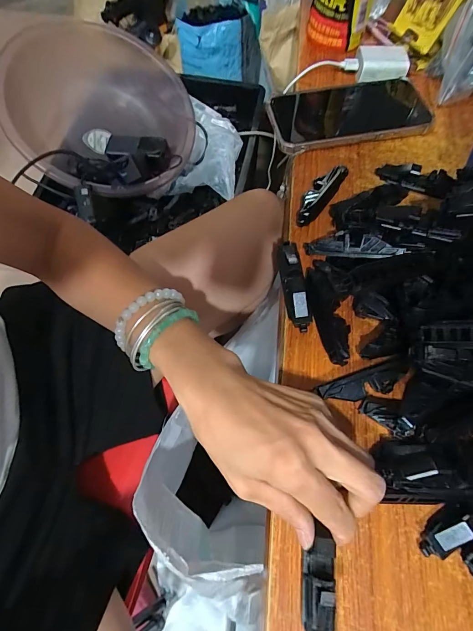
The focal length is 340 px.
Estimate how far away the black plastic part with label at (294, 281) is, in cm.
28.6
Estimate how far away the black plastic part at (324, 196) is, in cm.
32.5
